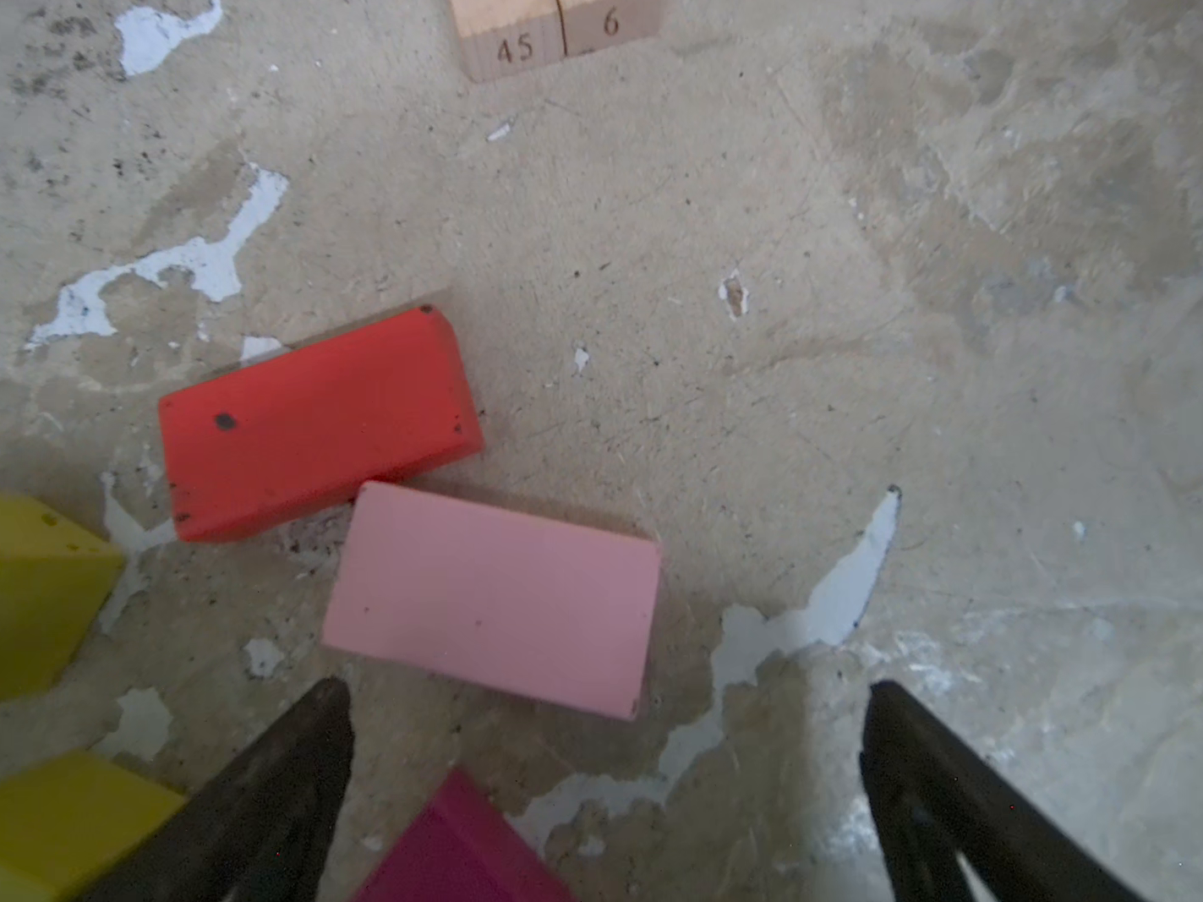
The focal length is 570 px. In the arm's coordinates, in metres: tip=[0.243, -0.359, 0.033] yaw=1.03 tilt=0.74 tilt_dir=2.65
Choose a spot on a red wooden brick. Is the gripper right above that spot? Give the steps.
Red wooden brick: pixel (352, 409)
Spot straight below the gripper: (603, 712)
Offset right in the picture ≈ -0.051 m
Offset up in the picture ≈ 0.052 m
Picture right, in the arm's axes = (cos(yaw), sin(yaw)) = (cos(1.03), sin(1.03)) = (0.515, 0.857)
Picture up, in the arm's axes = (-sin(yaw), cos(yaw)) = (-0.857, 0.515)
Move = offset right · picture right + offset up · picture up = -0.051 · (0.515, 0.857) + 0.052 · (-0.857, 0.515) = (-0.071, -0.017) m
New position = tip + move = (0.243, -0.359) + (-0.071, -0.017) = (0.172, -0.376) m
Distance to move = √((-0.071)² + (-0.017)²) = 0.073 m
Lined up (within 0.02 m)? 0.073 ≥ 0.02, so no
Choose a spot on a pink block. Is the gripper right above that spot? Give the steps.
Pink block: pixel (505, 599)
Spot straight below the gripper: (603, 712)
Offset right in the picture ≈ -0.019 m
Offset up in the picture ≈ 0.018 m
Picture right, in the arm's axes = (cos(yaw), sin(yaw)) = (cos(1.03), sin(1.03)) = (0.515, 0.857)
Picture up, in the arm's axes = (-sin(yaw), cos(yaw)) = (-0.857, 0.515)
Move = offset right · picture right + offset up · picture up = -0.019 · (0.515, 0.857) + 0.018 · (-0.857, 0.515) = (-0.025, -0.007) m
New position = tip + move = (0.243, -0.359) + (-0.025, -0.007) = (0.218, -0.366) m
Distance to move = √((-0.025)² + (-0.007)²) = 0.026 m
Lined up (within 0.02 m)? 0.026 ≥ 0.02, so no
